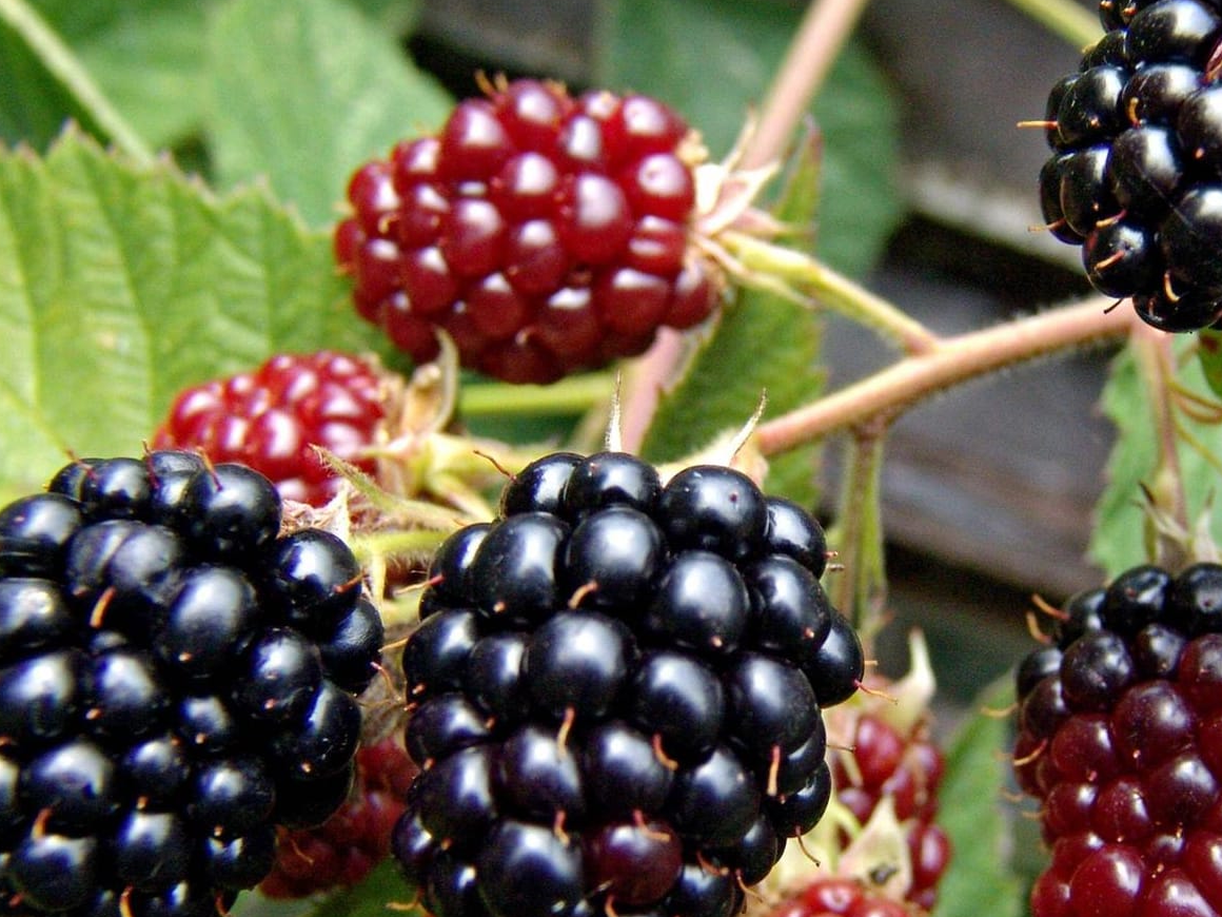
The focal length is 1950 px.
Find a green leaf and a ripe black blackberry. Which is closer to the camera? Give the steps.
Green leaf: pixel (751, 366), depth ~ 11.0 cm
Ripe black blackberry: pixel (615, 719), depth ~ 7.4 cm
Compare the depths: 7.4 < 11.0
Closer to the camera: ripe black blackberry
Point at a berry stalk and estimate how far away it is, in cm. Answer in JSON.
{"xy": [946, 369], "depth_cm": 9.8}
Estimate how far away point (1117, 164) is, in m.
0.080
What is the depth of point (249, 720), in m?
0.076
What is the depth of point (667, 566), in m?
0.076
